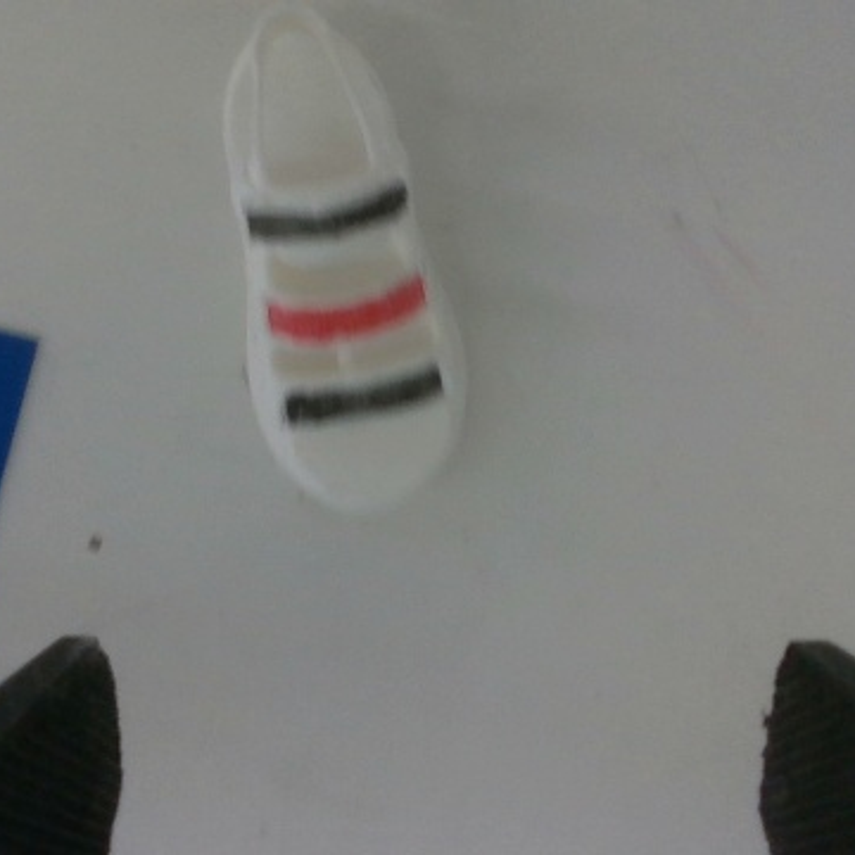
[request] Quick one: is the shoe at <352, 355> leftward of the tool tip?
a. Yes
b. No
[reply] a
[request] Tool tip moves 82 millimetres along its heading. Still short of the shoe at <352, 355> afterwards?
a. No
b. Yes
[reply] b
